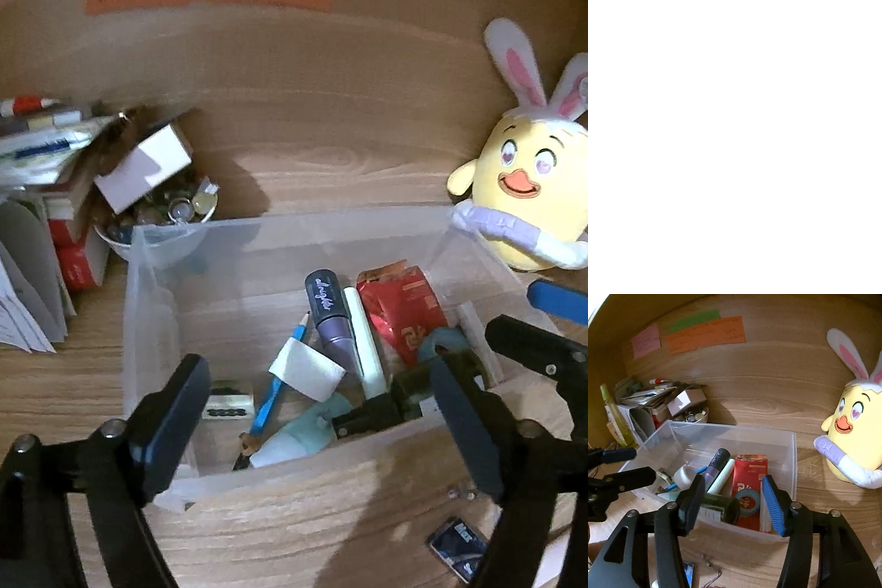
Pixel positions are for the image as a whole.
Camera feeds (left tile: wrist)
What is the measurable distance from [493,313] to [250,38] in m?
0.30

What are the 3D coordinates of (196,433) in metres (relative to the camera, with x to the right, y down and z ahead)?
(-0.063, 0.089, 0.201)

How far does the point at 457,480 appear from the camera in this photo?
188 millimetres

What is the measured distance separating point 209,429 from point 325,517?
9.0cm

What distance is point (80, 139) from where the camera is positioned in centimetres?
16.8

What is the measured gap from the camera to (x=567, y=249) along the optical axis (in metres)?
0.25

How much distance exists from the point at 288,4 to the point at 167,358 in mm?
288

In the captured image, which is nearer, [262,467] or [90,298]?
[262,467]

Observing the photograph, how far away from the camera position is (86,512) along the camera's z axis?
0.15 m

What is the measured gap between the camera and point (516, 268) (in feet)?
1.03

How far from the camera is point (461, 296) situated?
0.918ft

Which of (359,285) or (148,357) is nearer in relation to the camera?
(148,357)

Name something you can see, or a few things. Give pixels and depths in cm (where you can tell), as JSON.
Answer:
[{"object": "clear plastic bin", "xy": [265, 225]}, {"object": "yellow plush chick", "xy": [539, 192], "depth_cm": 25.6}, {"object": "white tube", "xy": [476, 331], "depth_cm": 22.7}, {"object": "pale green tube", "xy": [365, 343], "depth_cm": 23.6}, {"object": "red packet", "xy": [403, 315], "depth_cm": 25.1}, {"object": "white tape roll", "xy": [307, 371], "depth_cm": 19.3}]

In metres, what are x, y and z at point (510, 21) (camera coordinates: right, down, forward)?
(0.216, -0.276, 0.213)

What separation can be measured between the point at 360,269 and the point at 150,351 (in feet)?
0.61

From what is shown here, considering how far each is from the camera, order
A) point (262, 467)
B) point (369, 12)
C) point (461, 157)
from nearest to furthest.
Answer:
point (262, 467) → point (369, 12) → point (461, 157)

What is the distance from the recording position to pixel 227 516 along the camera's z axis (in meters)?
0.17

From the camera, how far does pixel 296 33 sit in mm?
230
